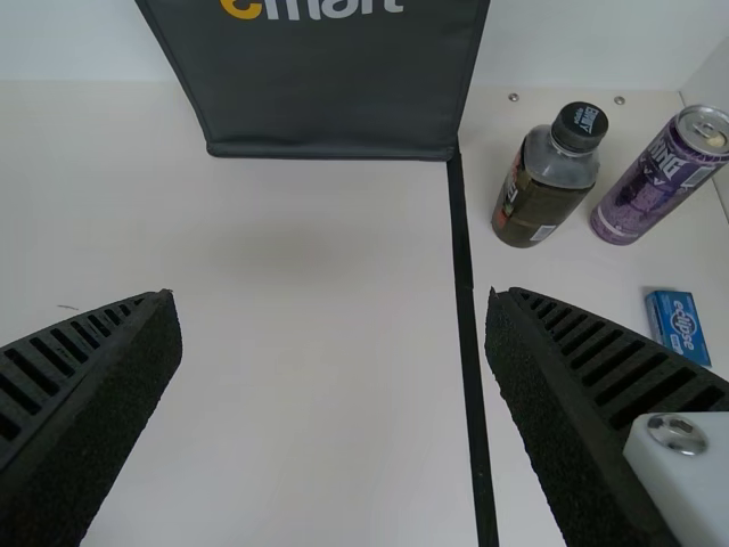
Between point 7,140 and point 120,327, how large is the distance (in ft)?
2.050

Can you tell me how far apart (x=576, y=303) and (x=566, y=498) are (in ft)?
1.436

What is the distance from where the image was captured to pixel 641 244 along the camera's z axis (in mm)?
497

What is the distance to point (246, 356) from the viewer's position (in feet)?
1.441

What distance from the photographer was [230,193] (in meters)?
0.518

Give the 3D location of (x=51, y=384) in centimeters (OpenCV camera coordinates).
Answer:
(-5.4, 1.9, 7.7)

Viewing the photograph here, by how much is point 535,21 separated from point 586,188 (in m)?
0.251

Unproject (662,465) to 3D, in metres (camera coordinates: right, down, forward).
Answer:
(0.038, 0.025, 0.057)

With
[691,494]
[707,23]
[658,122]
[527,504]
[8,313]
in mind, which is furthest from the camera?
[658,122]

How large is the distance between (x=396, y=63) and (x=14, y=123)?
0.492 m

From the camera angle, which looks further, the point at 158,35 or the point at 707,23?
the point at 707,23

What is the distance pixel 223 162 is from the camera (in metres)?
0.536

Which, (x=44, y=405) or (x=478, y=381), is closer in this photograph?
(x=44, y=405)

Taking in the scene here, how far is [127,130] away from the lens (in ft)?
1.822

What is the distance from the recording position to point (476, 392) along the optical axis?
0.428m

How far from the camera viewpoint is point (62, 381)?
0.077 metres

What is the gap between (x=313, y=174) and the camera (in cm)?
53.0

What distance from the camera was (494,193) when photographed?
0.523m

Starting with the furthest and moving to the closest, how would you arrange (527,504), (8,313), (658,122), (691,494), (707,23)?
(658,122) > (707,23) > (8,313) > (527,504) > (691,494)

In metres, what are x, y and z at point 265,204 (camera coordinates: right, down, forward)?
(-0.114, -0.078, 0.512)

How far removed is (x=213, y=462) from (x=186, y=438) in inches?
1.35

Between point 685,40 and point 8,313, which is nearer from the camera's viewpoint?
point 8,313

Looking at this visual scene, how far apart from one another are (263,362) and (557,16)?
1.654 ft
